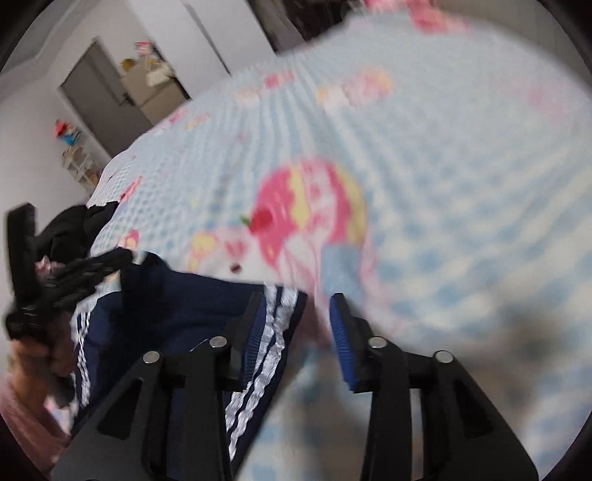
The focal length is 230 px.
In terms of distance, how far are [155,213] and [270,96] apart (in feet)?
1.28

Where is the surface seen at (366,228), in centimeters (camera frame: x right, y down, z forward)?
(5.3, -1.0, 16.2)

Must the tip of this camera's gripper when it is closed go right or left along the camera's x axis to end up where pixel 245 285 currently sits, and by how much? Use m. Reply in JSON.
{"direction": "left", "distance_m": 0.040}

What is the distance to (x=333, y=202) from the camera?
17.4cm

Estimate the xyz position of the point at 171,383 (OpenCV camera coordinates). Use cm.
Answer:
(-4.3, 5.0, 6.0)

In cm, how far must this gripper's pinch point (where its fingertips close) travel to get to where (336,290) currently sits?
2.6

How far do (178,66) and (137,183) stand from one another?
145.6cm

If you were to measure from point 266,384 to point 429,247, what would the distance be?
0.442ft

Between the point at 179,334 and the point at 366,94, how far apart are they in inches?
15.67

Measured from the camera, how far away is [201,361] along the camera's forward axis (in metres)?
0.07

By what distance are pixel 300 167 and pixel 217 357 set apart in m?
0.20

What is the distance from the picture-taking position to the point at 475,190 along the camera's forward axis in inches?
5.10

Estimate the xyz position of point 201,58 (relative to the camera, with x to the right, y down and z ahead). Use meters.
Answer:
(-0.722, -1.415, 1.218)

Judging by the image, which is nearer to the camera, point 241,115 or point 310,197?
point 310,197

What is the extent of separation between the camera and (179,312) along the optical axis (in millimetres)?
182

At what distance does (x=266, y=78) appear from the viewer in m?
0.62

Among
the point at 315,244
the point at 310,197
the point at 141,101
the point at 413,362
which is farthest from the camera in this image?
the point at 141,101

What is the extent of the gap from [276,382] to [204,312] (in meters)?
0.09

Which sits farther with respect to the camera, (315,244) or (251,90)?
(251,90)

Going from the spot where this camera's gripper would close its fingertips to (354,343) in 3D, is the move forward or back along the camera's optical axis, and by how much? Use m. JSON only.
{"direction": "back", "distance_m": 0.052}

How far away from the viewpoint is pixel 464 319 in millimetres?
92

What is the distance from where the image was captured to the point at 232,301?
0.558 ft

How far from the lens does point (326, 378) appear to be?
0.374 feet

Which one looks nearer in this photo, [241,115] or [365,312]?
[365,312]

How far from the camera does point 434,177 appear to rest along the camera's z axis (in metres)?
0.16

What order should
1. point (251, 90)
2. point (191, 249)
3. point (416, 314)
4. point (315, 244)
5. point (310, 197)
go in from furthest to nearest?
point (251, 90) → point (191, 249) → point (310, 197) → point (315, 244) → point (416, 314)

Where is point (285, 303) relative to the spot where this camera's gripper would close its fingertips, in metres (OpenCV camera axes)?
(-0.007, 0.004, 0.017)
